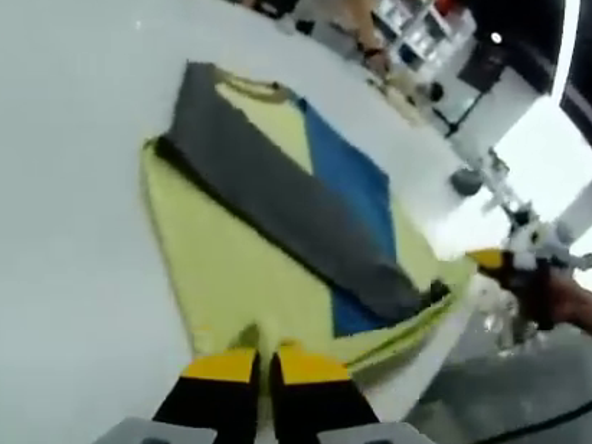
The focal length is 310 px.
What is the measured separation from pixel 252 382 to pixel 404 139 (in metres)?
0.885

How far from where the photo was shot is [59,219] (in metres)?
0.139

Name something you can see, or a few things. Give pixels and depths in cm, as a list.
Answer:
- garment (287, 215): 26.6 cm

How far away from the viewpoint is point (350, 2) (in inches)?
47.57

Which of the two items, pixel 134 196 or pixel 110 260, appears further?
pixel 134 196

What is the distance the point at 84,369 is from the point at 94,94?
23.6cm

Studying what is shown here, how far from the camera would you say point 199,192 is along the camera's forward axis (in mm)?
223

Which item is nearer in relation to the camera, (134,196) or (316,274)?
(134,196)

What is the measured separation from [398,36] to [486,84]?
190.7 centimetres

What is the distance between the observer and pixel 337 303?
0.237 meters

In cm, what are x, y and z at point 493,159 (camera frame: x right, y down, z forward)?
(253.1, -76.8, 324.7)

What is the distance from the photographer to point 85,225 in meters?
0.150

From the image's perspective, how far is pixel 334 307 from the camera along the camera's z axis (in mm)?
233

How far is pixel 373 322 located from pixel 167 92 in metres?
0.305

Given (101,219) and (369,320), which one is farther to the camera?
(369,320)

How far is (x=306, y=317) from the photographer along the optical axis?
8.23 inches

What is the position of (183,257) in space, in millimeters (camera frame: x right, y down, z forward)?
(-69, 22, 181)

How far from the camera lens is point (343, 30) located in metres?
1.472
